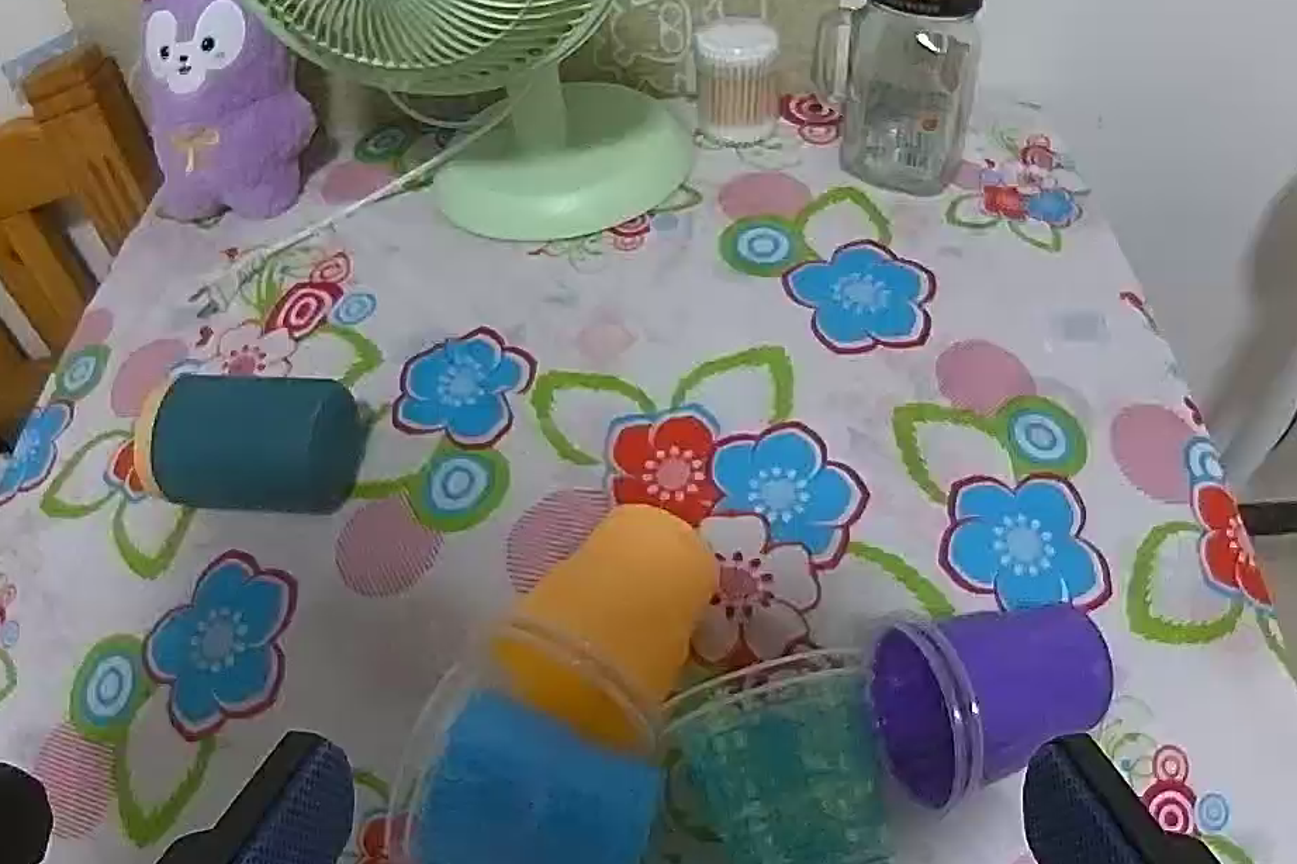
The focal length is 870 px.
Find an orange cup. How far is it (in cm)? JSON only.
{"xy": [633, 597], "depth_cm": 29.9}
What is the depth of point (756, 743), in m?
0.26
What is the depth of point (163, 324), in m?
0.49
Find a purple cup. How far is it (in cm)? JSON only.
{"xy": [969, 693], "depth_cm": 25.3}
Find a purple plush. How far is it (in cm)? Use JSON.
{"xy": [227, 114], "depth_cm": 48.3}
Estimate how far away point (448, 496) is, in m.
0.40
